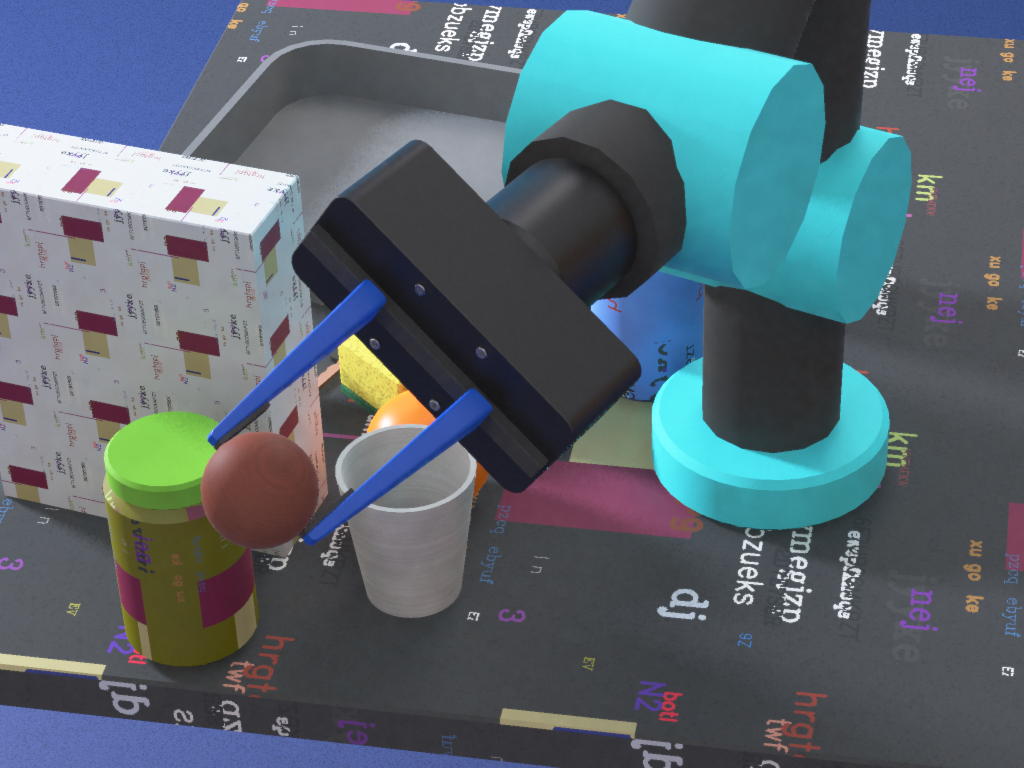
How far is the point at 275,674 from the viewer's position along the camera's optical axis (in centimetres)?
133.4

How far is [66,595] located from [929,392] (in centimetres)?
50.6

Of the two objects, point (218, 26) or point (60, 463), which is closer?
point (60, 463)

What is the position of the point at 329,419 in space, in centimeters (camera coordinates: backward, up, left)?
(-150.5, -2.0, 10.5)

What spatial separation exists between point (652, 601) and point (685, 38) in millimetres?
364

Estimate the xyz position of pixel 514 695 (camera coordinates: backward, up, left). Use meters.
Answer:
(-1.316, -0.157, -0.001)

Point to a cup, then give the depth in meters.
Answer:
[410,540], 1.323 meters

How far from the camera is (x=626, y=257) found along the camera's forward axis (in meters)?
1.07

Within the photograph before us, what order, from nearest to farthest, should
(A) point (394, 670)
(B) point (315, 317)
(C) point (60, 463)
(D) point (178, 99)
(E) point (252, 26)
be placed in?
(A) point (394, 670) < (C) point (60, 463) < (B) point (315, 317) < (E) point (252, 26) < (D) point (178, 99)

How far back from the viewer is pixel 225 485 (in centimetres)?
92.9

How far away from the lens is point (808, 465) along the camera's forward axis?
4.600ft

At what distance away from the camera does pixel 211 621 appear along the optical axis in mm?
1319

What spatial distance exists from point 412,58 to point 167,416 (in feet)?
1.68

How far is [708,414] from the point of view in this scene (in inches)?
56.19

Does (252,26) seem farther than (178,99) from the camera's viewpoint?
No

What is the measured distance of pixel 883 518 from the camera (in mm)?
1419

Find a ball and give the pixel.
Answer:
[259,490]

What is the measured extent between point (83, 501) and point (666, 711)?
354mm

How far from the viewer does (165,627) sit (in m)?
1.32
